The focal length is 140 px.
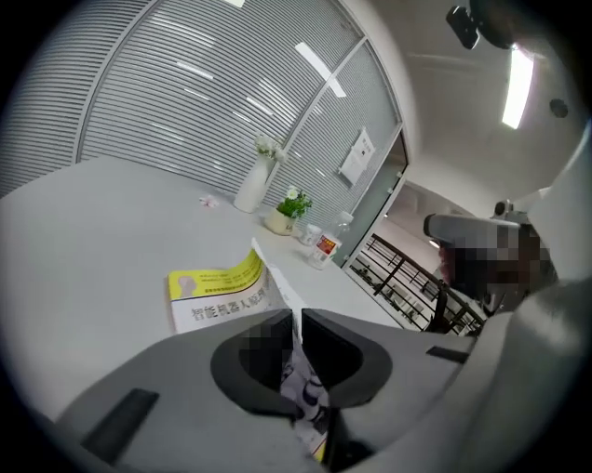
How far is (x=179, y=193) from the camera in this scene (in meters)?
0.388

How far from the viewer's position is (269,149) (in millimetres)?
469

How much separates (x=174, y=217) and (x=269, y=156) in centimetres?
39.3

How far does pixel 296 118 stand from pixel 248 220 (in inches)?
29.42

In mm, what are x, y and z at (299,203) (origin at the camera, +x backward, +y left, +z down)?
(-495, -12, -117)

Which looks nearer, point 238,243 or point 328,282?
point 238,243

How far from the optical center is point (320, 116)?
79.4 cm

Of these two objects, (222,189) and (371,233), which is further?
(371,233)

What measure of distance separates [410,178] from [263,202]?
2.637 m

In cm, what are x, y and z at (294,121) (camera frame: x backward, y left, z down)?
(-74.0, 0.9, -73.0)

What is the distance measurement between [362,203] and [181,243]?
2.637m

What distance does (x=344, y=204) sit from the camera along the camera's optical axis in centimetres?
150.1

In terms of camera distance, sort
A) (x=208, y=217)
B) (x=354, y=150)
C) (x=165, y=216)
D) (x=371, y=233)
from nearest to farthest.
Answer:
(x=165, y=216) < (x=208, y=217) < (x=354, y=150) < (x=371, y=233)

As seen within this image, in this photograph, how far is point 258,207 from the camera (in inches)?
29.30

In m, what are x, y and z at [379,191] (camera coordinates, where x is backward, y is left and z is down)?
(-2.202, -1.466, -0.791)

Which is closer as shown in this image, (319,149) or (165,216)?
(165,216)

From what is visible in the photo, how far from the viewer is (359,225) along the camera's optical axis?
237.0 centimetres

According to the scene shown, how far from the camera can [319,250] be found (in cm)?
41.6

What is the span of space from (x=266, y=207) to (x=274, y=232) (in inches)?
14.85

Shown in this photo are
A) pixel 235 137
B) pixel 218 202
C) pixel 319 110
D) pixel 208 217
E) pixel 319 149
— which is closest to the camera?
pixel 208 217

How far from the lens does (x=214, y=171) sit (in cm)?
67.0

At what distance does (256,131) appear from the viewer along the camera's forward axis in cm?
66.9

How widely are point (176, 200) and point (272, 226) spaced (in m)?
0.333
